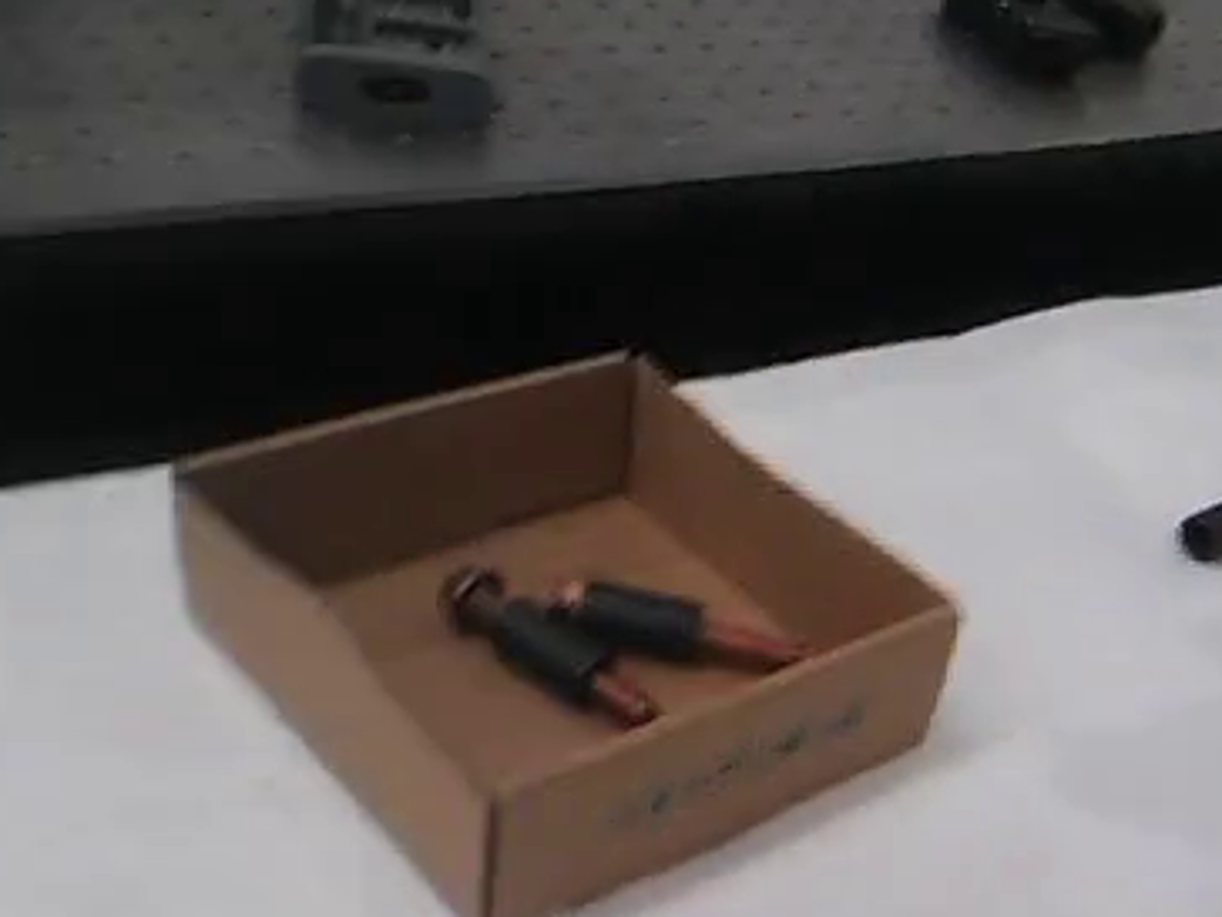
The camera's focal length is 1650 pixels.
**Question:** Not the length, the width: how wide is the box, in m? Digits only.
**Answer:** 0.156

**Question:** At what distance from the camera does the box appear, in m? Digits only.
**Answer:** 0.465

